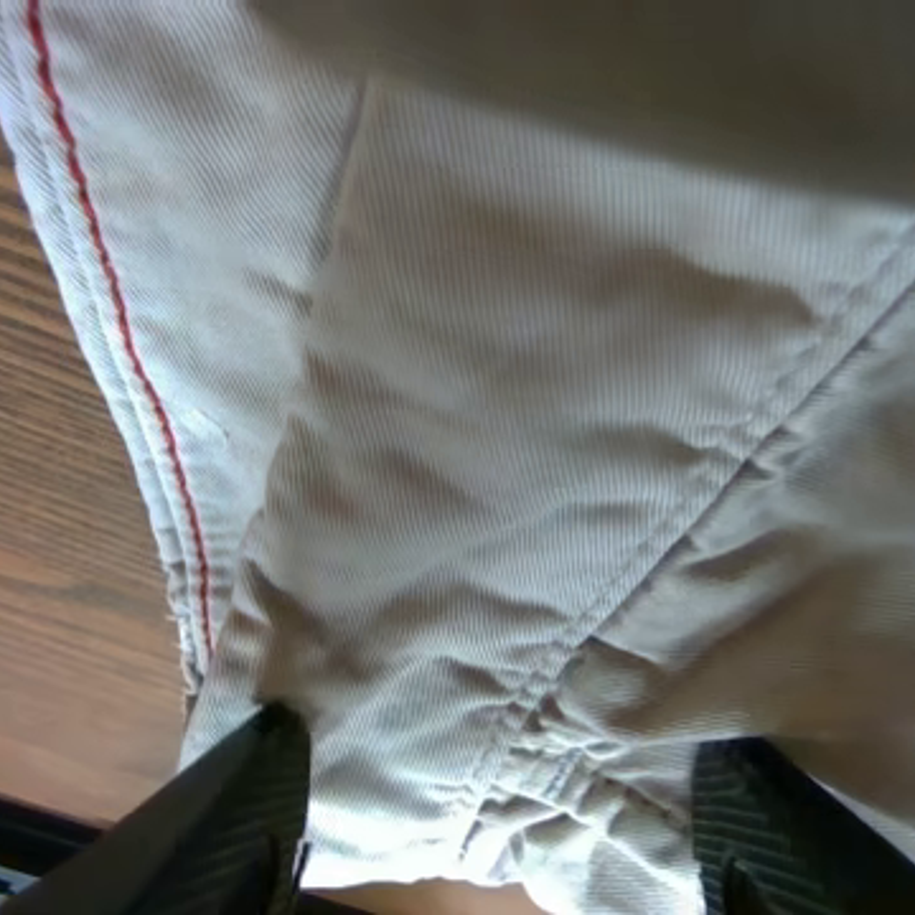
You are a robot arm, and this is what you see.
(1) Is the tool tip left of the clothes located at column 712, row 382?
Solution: yes
